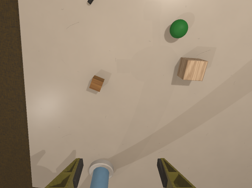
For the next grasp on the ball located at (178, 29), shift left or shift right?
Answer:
right
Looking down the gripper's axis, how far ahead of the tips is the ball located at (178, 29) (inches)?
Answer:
11 inches
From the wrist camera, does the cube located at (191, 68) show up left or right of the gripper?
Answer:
right
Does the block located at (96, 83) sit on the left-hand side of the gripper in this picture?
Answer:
yes
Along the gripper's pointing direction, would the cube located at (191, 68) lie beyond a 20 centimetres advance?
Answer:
yes
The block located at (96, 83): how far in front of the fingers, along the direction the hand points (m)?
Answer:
0.28 metres
